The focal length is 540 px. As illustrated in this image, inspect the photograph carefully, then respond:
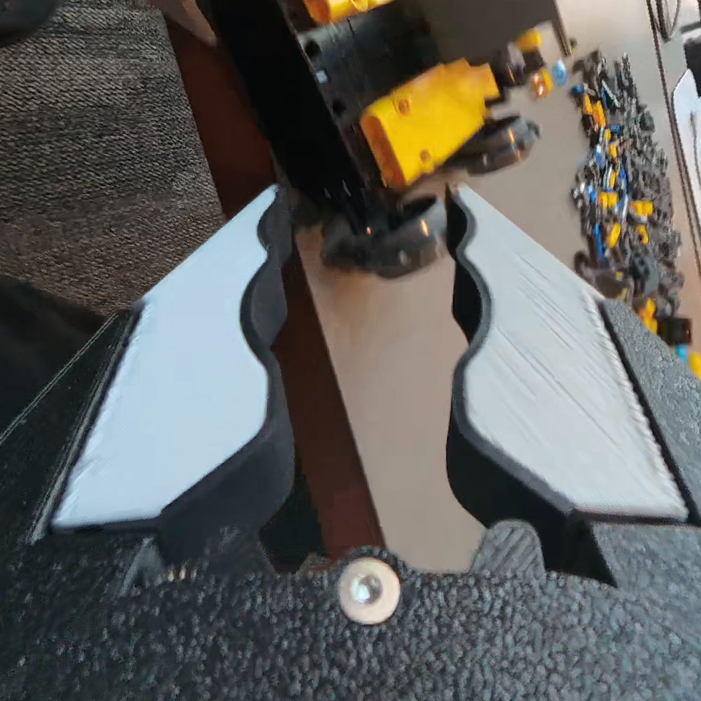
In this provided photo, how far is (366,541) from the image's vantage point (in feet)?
0.664

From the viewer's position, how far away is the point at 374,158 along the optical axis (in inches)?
5.50

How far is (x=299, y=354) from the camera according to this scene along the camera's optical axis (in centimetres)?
18.4

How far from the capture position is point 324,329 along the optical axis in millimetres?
175

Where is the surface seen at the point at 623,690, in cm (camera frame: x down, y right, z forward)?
(2.7, 2.3, 5.1)

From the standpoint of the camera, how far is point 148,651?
5.4 cm

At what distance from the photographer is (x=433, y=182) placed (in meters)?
0.214

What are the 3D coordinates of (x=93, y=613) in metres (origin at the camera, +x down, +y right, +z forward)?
(0.024, -0.025, 0.060)

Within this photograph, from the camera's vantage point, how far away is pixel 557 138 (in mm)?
314

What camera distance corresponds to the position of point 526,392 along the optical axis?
0.079 meters

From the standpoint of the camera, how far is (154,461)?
73 mm
